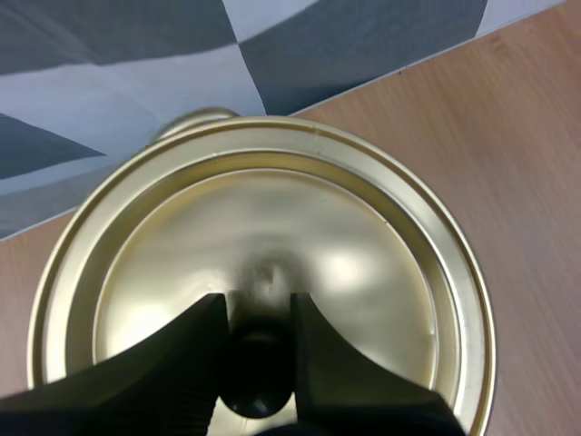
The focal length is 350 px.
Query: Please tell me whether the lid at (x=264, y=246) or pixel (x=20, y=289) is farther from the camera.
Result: pixel (x=20, y=289)
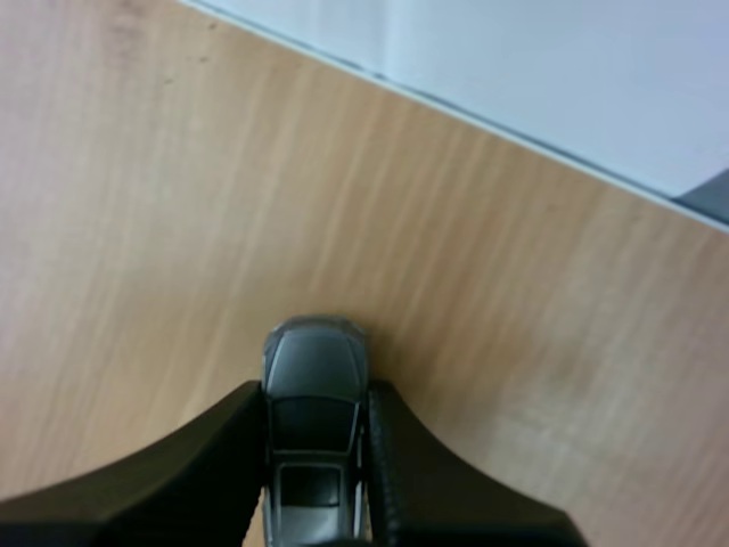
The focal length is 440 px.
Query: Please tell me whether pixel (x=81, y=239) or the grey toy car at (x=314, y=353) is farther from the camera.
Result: pixel (x=81, y=239)
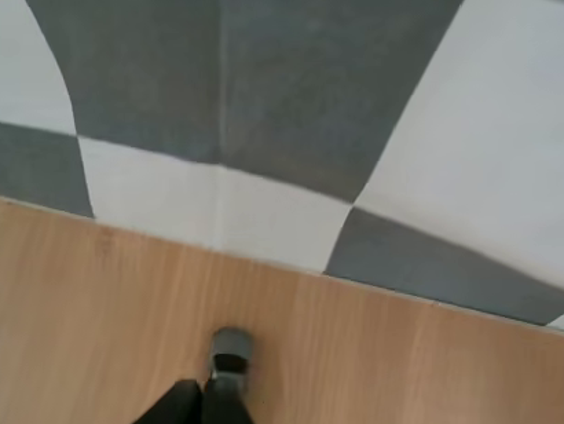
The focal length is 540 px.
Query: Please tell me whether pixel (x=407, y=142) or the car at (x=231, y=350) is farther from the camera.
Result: the car at (x=231, y=350)
